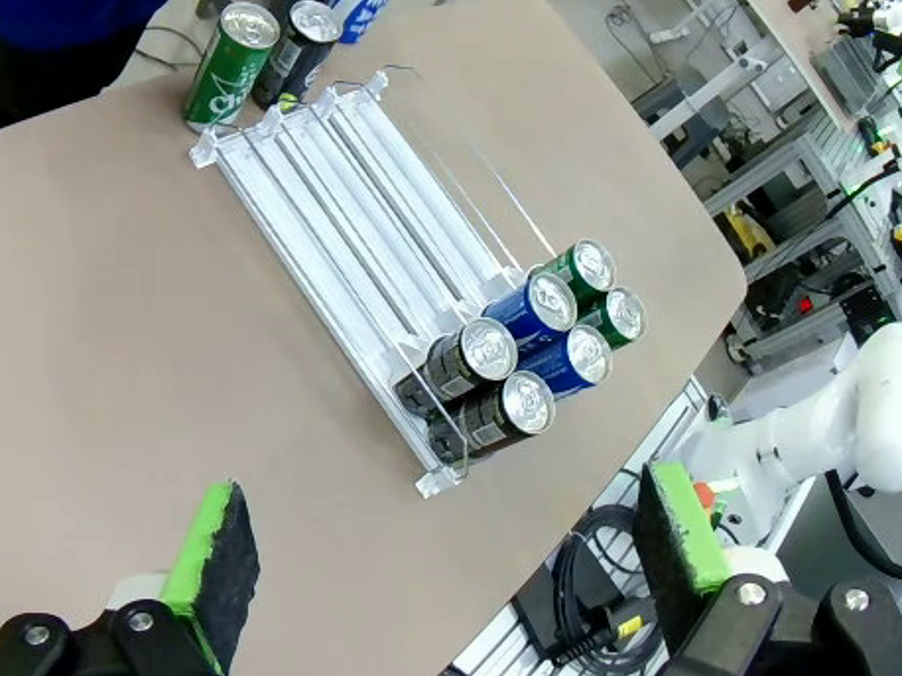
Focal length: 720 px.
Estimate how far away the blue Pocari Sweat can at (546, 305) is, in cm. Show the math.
True size ~ 6.3 cm
Opposite edges: (511, 330), (571, 288)
Size in the image = sqrt((571 - 511)**2 + (330 - 288)**2) = 73 px
Distance from the camera = focal length * true size / size in the image = 720 * 6.3 / 73 = 62.1 cm
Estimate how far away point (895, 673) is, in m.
0.068
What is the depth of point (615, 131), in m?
1.010
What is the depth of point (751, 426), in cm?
92.5
